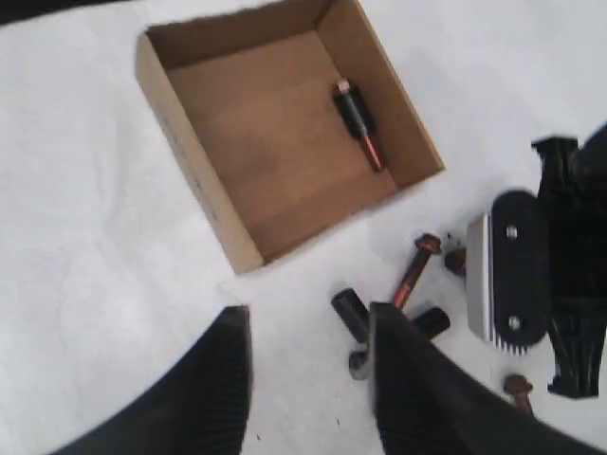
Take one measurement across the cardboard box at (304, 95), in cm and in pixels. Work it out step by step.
True span ≈ 15.3 cm
Edge pixels: (178, 161), (384, 54)
Span in the image = sqrt((384 - 178)^2 + (161 - 54)^2) = 232 px
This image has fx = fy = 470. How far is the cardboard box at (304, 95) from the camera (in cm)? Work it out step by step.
Depth = focal length * true span / span in the image = 470 * 15.3 / 232 = 31.0 cm
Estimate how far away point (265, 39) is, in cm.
33.5
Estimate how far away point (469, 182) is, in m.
0.387
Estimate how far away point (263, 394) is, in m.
0.289
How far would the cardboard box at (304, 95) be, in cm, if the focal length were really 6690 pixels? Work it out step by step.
Depth = focal length * true span / span in the image = 6690 * 15.3 / 232 = 441.2 cm
